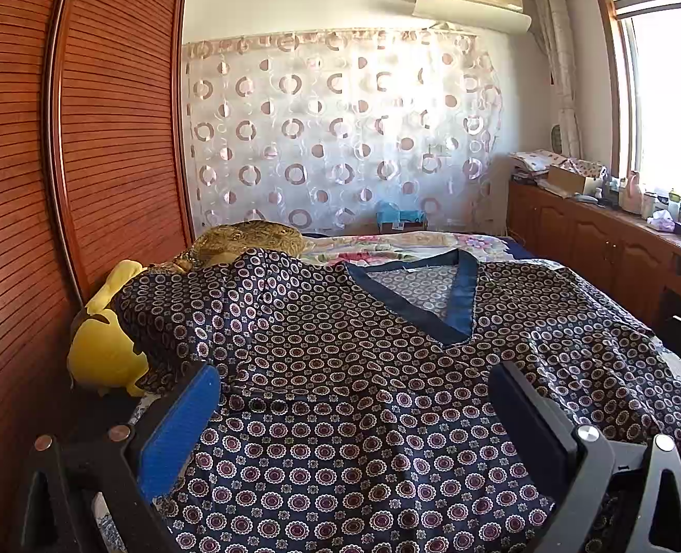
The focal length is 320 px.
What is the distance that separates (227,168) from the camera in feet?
6.965

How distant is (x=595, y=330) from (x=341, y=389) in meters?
0.357

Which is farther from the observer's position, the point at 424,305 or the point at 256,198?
the point at 256,198

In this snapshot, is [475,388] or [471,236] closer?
[475,388]

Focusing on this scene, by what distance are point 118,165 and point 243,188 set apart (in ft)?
4.668

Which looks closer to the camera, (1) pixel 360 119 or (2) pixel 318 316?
(2) pixel 318 316

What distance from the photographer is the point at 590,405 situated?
229 mm

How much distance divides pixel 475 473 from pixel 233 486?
18.2cm

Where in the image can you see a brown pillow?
(252, 239)

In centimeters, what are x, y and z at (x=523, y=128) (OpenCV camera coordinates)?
(140.9, -115.4, 199.6)

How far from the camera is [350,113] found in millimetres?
2009

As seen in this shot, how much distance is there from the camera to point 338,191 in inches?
87.40

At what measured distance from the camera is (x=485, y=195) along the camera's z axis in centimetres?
219.5

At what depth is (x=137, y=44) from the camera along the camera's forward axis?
28.46 inches

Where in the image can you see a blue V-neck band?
(457, 302)

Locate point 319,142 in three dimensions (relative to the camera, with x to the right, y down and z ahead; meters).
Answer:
(-0.147, -0.928, 2.084)

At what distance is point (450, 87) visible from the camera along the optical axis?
1908 millimetres

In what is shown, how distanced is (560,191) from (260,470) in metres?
2.159

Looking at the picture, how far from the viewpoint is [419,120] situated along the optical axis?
79.58 inches

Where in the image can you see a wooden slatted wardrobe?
(49, 188)

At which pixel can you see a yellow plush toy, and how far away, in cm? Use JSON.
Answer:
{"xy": [101, 343], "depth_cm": 53.1}
